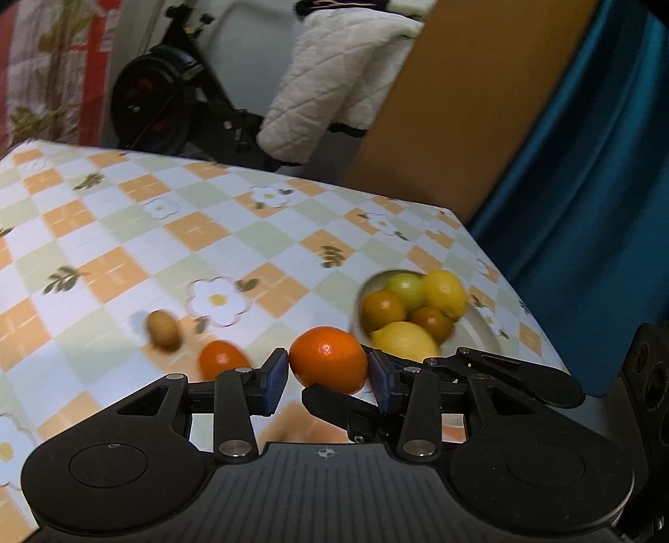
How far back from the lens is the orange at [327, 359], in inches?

5.6 in

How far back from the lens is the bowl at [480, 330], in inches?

13.9 in

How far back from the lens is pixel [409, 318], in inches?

12.0 in

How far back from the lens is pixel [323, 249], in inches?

15.0 in

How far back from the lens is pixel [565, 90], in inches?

17.0 in

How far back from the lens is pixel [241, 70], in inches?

42.2 in

